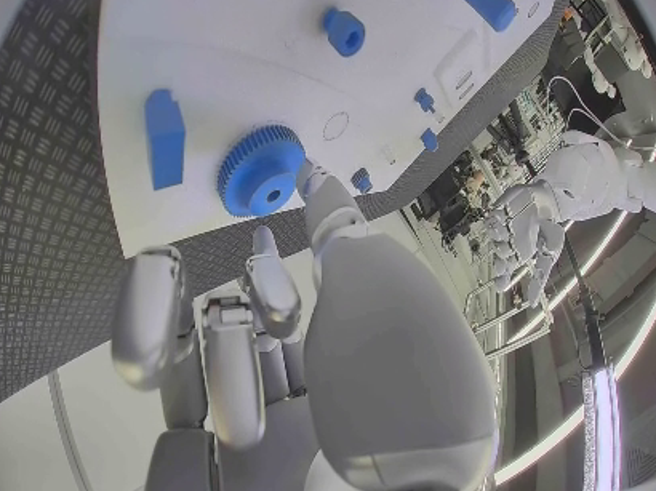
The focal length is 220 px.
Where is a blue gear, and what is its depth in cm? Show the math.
Location: (261, 170)
Opposite edges: (245, 217), (273, 125)
Size in the image = √((273 - 245)² + (217 - 125)²) = 96 px
Physical size ≈ 5.2 cm
Distance from the camera = focal length × physical size / size in the image = 220 × 5.2 / 96 = 11.9 cm
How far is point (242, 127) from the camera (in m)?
0.099
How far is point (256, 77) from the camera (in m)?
0.081
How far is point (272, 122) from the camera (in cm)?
11.0
